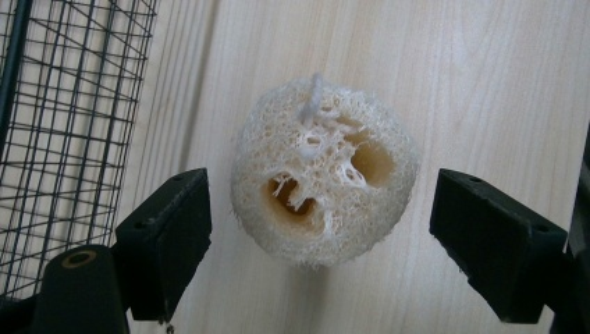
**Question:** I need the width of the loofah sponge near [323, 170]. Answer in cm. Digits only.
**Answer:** 5.8

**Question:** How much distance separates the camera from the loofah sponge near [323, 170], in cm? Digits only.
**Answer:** 9.7

